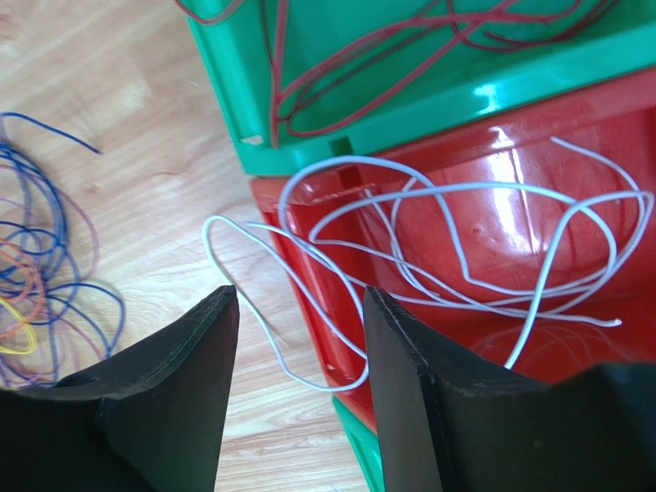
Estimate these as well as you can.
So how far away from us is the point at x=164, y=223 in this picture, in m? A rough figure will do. 0.25 meters.
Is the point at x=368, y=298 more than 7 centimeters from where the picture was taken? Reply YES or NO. YES.
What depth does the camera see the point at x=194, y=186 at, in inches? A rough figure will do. 9 inches.
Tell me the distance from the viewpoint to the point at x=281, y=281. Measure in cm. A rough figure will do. 25 centimeters.
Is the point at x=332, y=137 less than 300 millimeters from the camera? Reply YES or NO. YES.
